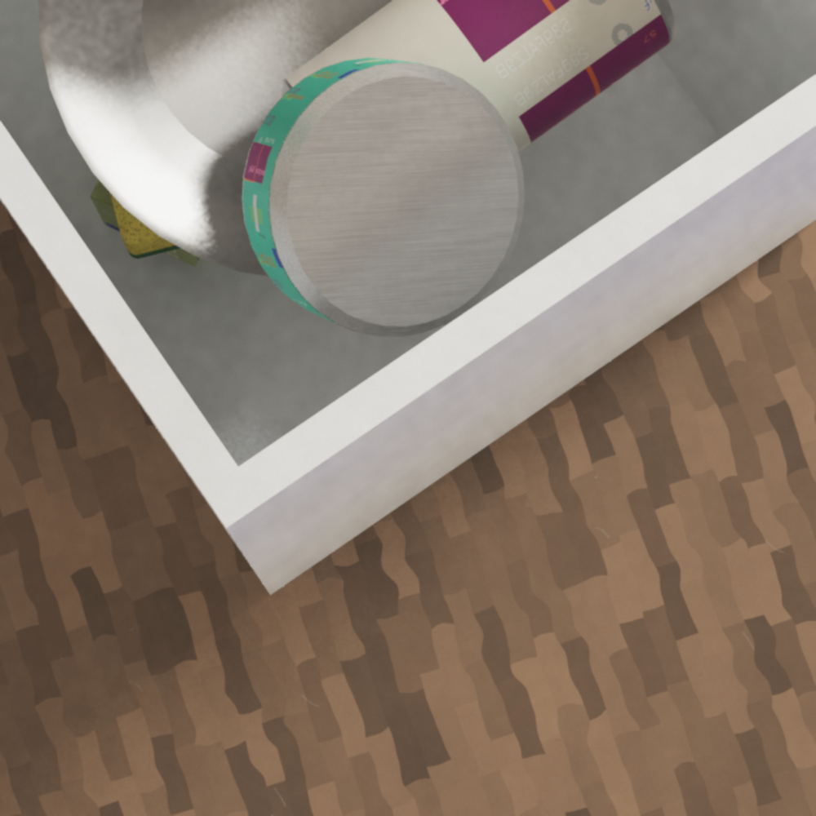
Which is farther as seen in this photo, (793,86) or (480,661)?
(480,661)

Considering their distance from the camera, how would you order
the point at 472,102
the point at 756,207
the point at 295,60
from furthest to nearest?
the point at 295,60 → the point at 756,207 → the point at 472,102

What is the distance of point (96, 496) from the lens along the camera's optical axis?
32.78 inches

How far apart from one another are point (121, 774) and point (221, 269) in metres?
0.198

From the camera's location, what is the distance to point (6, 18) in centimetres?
86.2

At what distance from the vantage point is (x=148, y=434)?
2.746 ft

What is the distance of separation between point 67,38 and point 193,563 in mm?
214

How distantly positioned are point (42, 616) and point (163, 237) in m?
0.175

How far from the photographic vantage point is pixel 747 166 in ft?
2.063

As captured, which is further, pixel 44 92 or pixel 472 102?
pixel 44 92

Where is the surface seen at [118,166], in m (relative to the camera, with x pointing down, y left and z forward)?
(-0.082, 0.097, 0.729)

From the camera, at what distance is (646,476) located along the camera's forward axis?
0.835 m

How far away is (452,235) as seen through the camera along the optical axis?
0.673 meters

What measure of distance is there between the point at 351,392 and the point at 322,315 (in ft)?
0.192

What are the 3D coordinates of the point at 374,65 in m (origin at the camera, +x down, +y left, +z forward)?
(-0.104, 0.010, 0.657)

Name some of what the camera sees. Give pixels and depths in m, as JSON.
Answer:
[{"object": "can", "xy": [383, 195], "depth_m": 0.661}]

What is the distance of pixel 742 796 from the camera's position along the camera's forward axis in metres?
0.815

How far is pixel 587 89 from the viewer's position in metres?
0.719
